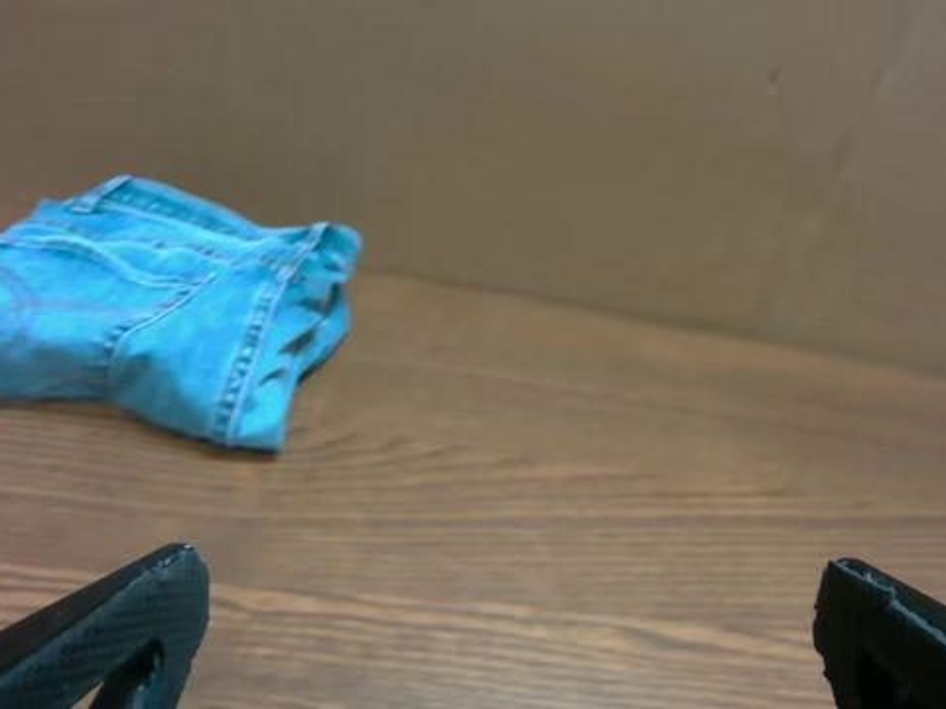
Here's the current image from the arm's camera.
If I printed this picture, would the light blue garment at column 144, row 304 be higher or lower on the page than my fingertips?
higher
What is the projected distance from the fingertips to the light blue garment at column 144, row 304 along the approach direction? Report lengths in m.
0.277 m
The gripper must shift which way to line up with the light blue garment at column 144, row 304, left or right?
left
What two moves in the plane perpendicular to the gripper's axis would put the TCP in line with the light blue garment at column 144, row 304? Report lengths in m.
0.218 m to the left, 0.065 m down
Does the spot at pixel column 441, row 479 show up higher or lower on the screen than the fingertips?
higher
